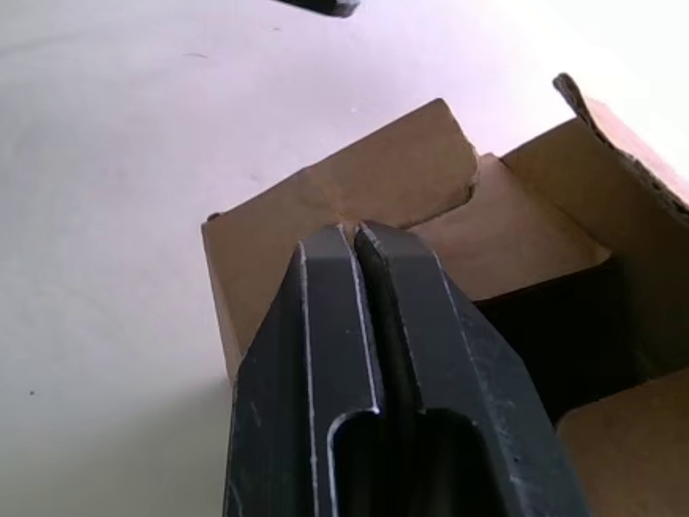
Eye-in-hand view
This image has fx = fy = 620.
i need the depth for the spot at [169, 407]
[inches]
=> About 6.5 in from the camera.
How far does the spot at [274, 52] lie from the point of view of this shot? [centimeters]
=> Its depth is about 25.2 cm.
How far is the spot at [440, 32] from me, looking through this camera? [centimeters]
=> Roughly 27.1 cm from the viewpoint.
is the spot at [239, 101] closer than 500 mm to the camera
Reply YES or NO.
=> YES
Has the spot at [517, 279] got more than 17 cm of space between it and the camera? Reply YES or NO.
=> NO
